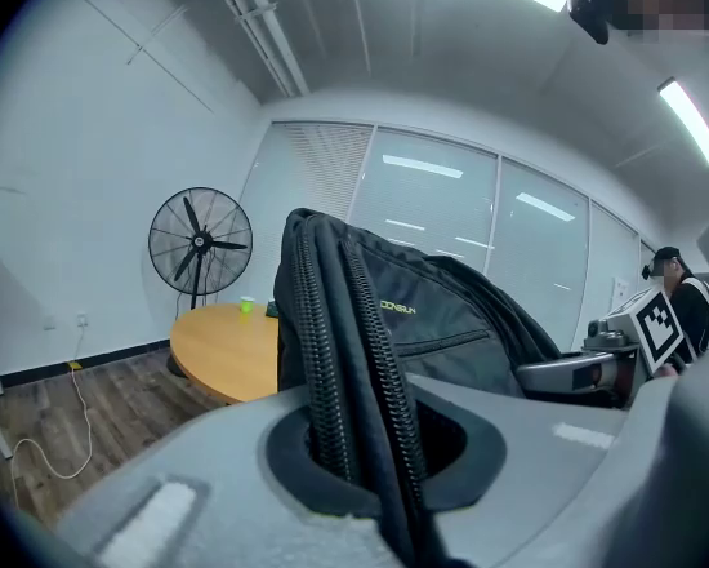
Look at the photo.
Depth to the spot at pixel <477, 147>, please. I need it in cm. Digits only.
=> 121.9
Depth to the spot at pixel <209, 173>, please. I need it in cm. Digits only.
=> 136.6
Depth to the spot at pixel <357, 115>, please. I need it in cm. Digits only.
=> 140.3
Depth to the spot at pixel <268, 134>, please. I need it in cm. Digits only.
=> 159.3
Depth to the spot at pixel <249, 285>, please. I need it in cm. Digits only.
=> 160.5
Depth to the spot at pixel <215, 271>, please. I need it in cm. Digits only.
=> 139.2
